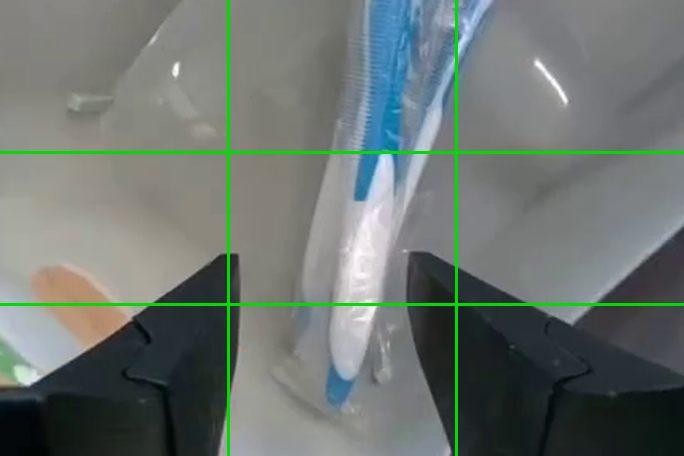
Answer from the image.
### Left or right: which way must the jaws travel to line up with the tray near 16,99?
left

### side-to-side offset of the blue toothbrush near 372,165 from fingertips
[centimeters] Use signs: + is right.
0.9

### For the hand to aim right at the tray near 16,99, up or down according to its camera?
up

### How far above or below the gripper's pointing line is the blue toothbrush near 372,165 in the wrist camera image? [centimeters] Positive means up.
1.8

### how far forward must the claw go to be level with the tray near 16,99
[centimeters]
3.4

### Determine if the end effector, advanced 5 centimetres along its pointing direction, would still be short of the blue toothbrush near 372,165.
No.

